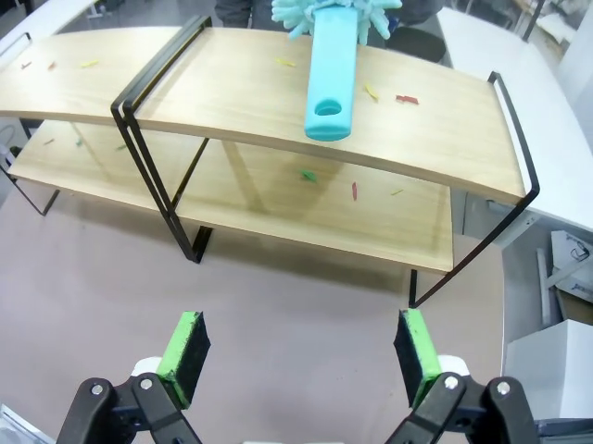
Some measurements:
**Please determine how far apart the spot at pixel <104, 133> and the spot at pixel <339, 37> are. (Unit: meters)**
approx 0.497 m

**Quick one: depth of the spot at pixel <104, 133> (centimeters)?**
About 52.4 cm from the camera.

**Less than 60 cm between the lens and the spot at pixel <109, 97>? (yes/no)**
Yes.

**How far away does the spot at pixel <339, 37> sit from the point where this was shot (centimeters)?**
Estimated at 20.6 cm.

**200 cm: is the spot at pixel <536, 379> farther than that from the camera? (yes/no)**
No.

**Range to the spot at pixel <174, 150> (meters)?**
Approximately 0.506 m.

